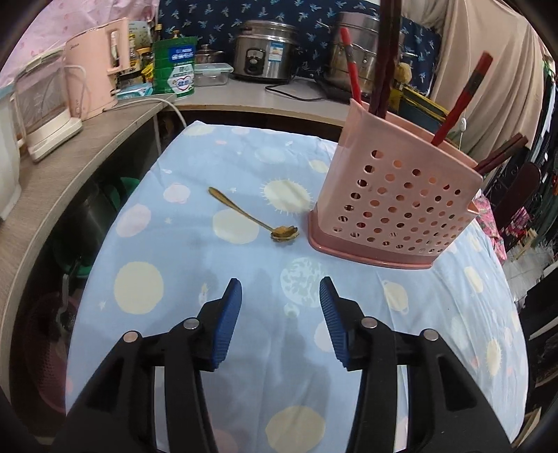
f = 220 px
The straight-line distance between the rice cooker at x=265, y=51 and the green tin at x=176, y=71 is 33.5cm.
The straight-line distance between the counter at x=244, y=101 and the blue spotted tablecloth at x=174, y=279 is 48.3cm.
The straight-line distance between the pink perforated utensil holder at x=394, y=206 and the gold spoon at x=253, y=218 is 14.5cm.
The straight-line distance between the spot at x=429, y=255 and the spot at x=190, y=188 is 31.0cm.
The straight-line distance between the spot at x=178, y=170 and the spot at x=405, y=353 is 30.7cm.
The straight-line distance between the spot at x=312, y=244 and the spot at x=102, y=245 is 23.7cm.
